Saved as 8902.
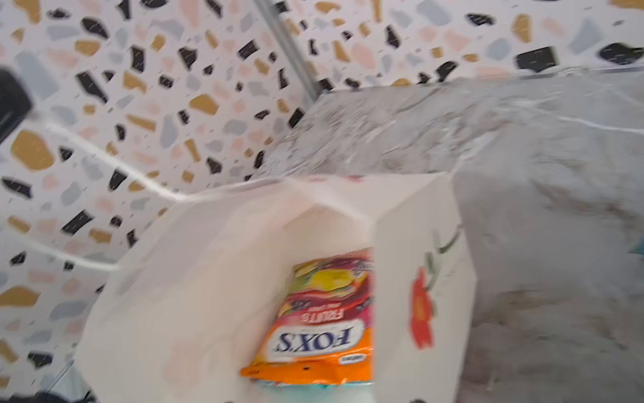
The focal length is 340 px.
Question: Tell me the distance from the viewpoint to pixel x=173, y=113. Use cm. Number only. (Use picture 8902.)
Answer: 73.9

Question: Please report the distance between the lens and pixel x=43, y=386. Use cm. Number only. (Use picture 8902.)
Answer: 65.5

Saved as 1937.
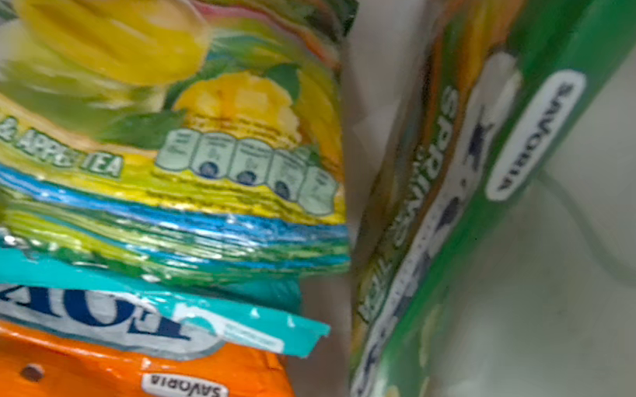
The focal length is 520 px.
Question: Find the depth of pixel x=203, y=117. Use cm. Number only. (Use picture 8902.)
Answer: 77.8

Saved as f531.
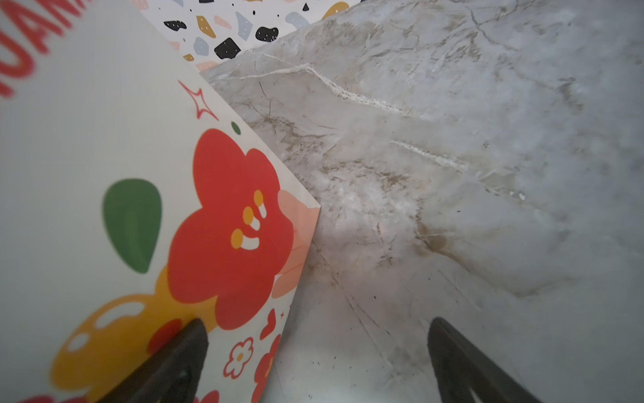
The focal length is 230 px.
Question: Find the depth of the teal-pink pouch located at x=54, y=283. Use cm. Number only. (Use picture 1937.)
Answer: 11.9

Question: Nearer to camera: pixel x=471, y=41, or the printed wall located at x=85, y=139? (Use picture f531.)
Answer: printed wall located at x=85, y=139

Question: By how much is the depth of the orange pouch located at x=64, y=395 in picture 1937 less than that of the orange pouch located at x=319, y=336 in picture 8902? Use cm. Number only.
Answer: 16.9

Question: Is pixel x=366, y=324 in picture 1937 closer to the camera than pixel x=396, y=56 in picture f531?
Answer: yes

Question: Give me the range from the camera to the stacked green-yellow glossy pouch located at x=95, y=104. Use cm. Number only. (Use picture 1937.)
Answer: 13.0

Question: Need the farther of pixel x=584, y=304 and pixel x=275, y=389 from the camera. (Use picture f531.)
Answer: pixel x=275, y=389

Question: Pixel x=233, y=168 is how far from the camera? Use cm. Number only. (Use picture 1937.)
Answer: 12.7

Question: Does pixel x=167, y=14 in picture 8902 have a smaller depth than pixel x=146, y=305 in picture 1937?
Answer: no

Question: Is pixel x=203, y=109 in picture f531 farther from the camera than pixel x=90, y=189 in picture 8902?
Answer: no

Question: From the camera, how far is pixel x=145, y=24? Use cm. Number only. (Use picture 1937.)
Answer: 14.6

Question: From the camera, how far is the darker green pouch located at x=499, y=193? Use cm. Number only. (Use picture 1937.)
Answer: 12.0

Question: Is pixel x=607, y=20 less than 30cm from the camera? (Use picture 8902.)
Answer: no

